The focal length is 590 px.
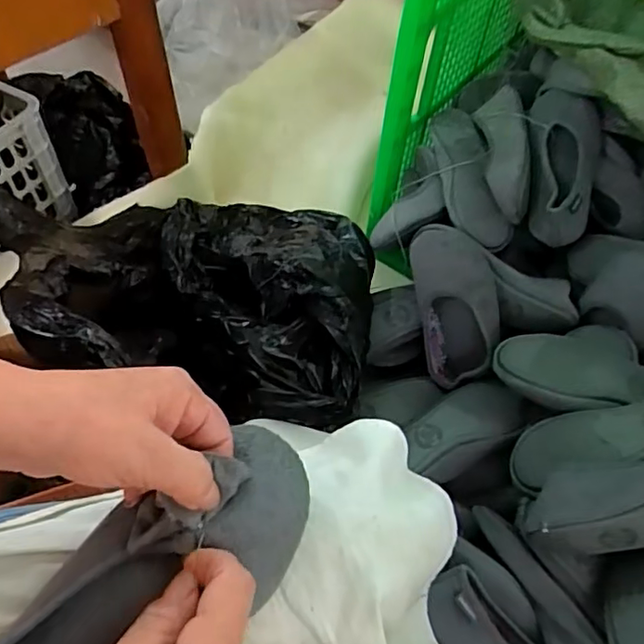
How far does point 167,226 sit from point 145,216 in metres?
0.098

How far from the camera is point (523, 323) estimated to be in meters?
0.786

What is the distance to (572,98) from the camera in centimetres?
82.2

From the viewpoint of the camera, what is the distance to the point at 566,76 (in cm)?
82.3

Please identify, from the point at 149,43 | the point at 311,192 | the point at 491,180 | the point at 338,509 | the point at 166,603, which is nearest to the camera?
the point at 166,603

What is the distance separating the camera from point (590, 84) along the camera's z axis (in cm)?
79.8

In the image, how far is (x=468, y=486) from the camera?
0.744 metres

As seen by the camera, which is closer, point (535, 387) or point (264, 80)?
point (535, 387)

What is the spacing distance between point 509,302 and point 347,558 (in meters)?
0.519

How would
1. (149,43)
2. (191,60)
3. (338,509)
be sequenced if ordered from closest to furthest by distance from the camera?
1. (338,509)
2. (149,43)
3. (191,60)

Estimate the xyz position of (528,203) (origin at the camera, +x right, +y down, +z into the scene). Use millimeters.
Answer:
(266, -152, 755)

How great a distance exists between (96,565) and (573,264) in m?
0.718

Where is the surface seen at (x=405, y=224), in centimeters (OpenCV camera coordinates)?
(11.5, -13.6, 81.5)

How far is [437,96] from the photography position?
0.889 m

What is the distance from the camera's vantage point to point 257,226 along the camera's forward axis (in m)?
0.880

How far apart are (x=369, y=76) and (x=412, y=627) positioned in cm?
114.7

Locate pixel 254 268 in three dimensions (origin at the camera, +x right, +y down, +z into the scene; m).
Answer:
(-0.084, -0.066, 0.730)

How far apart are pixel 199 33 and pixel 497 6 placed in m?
0.650

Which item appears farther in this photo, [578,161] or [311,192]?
[311,192]

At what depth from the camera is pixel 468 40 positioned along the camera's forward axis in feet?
2.867

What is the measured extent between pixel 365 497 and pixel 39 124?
2.561 ft

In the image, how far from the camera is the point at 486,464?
0.743 m

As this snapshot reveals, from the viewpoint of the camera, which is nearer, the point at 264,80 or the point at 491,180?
the point at 491,180
